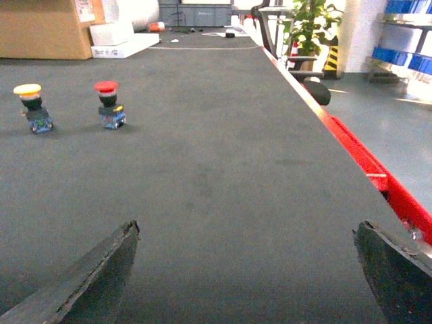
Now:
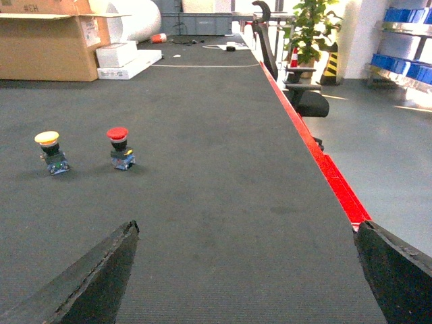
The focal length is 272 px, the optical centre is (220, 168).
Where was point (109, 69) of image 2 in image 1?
[104, 47]
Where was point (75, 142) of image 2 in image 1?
[63, 106]
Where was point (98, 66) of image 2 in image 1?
[92, 44]
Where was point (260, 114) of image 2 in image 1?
[261, 85]
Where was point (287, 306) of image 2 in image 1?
[297, 251]
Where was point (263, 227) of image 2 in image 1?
[267, 178]
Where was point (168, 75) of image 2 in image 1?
[165, 55]
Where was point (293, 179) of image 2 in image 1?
[298, 137]
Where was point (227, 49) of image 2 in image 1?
[226, 36]
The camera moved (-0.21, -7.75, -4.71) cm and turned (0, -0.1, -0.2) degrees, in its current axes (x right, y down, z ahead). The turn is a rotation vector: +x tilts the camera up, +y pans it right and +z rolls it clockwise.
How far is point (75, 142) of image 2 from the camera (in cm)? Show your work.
In image 1: (63, 106)
Lens distortion: small
Corrected for the turn = (63, 106) rotated by (0, 0.1, 0.2) degrees = (64, 106)
Disparity in y = 106 - 142 = -36 px
Pixels from centre = 106 - 168 = -62 px
Depth = (focal length * move down - pixels from centre * move ahead) / disparity = (272 * (-7.75) - (-62) * (-4.71)) / (-36) = (-2108 - 292.02) / (-36) = -2400.02 / (-36) = 66.7 cm
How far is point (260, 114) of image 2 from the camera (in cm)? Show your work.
In image 1: (261, 85)
Lens distortion: small
Corrected for the turn = (261, 85) rotated by (0, 0.1, 0.2) degrees = (262, 85)
Disparity in y = 85 - 114 = -29 px
Pixels from centre = 85 - 168 = -83 px
Depth = (focal length * move down - pixels from centre * move ahead) / disparity = (272 * (-7.75) - (-83) * (-4.71)) / (-29) = (-2108 - 390.93) / (-29) = -2498.93 / (-29) = 86.2 cm
